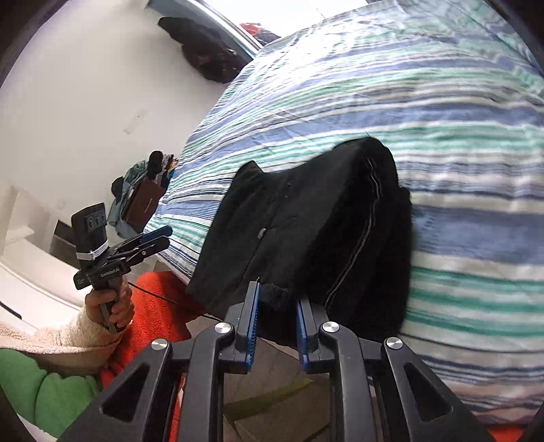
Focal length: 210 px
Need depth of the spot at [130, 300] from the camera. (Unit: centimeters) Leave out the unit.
26.7
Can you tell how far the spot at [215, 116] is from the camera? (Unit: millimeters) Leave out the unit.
935
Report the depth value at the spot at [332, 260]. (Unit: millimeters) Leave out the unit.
126
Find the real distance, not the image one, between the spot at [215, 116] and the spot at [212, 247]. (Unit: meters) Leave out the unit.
0.919
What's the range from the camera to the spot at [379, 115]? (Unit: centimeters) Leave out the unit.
27.3
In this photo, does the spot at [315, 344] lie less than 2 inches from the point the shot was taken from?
no
